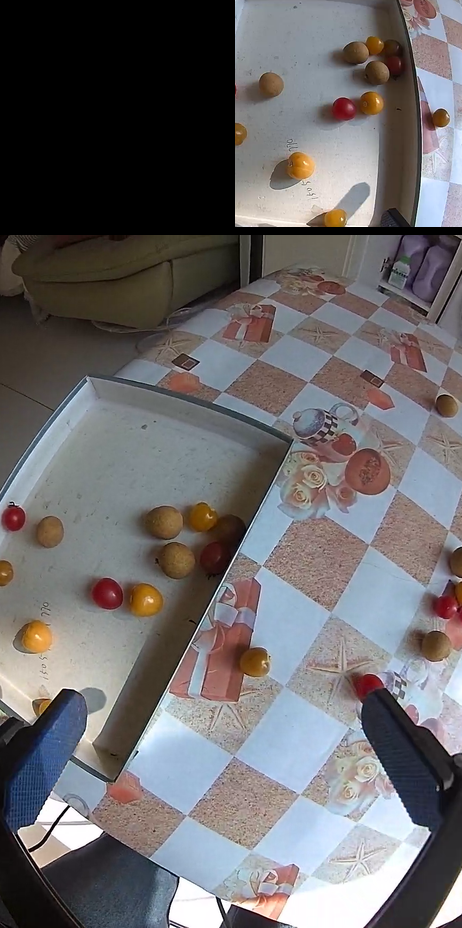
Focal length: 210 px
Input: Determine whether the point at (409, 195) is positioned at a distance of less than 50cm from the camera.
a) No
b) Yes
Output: b) Yes
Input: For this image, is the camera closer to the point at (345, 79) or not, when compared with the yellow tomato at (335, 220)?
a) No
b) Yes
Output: a) No
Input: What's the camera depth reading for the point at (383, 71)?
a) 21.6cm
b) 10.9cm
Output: a) 21.6cm
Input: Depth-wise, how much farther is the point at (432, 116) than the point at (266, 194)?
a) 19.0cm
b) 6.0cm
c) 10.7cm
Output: b) 6.0cm
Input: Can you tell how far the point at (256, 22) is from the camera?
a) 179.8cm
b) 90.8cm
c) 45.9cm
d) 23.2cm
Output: d) 23.2cm
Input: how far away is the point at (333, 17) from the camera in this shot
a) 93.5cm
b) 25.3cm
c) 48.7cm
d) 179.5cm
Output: b) 25.3cm
